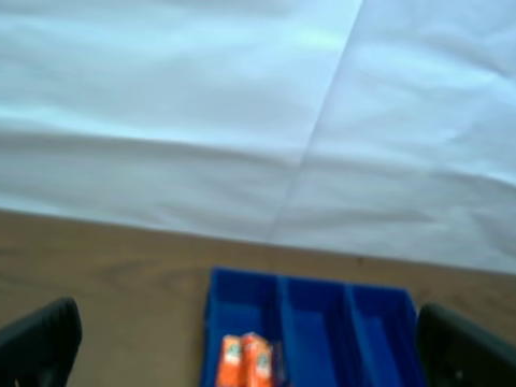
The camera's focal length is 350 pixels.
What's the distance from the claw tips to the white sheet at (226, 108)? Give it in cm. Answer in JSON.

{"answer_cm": 38.2}

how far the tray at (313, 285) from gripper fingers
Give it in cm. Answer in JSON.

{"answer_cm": 42.8}

